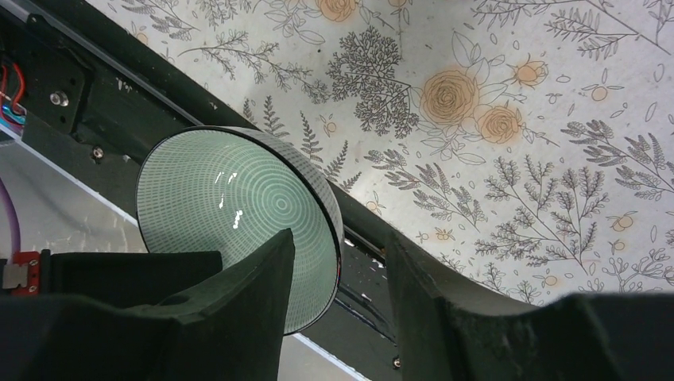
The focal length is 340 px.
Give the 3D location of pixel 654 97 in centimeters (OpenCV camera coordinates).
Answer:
(20.6, -6.4, 22.3)

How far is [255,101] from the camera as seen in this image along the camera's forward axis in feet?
0.92

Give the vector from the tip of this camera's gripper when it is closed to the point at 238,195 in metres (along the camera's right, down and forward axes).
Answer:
(-0.056, -0.018, 0.040)

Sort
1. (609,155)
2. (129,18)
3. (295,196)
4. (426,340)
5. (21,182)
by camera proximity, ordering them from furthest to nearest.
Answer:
1. (21,182)
2. (129,18)
3. (609,155)
4. (295,196)
5. (426,340)

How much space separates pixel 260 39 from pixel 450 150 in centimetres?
16.8

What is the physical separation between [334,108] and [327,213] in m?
0.15

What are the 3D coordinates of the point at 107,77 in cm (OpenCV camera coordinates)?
(-20.5, -10.3, 30.0)

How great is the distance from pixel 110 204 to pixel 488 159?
357mm

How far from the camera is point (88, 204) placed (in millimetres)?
352

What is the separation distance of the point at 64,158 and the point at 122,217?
7.8 centimetres

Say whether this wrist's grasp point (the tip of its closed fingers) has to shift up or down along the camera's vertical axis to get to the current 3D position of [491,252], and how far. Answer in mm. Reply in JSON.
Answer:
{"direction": "down", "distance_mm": 30}

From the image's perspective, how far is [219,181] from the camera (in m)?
0.18

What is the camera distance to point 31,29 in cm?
29.5

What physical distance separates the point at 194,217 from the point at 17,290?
0.08 m

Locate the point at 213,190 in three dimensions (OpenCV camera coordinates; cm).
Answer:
(-6.9, -0.2, 18.6)

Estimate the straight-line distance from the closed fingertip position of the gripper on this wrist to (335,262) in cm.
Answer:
1.4

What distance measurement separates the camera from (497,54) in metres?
0.23

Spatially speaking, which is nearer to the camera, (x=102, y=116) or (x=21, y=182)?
(x=102, y=116)

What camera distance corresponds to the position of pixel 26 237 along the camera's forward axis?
378mm

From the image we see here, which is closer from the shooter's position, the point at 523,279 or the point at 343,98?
the point at 343,98

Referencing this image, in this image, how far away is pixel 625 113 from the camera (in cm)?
23.0

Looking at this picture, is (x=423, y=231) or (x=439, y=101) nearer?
(x=439, y=101)

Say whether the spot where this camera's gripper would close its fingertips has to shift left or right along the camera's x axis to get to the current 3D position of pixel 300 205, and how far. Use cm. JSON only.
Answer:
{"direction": "left", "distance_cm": 2.0}

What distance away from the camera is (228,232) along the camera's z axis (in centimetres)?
20.0

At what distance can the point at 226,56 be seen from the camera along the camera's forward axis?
0.27 meters

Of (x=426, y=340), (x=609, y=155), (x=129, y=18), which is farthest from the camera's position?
(x=129, y=18)

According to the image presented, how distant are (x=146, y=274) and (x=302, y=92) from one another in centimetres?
16.9
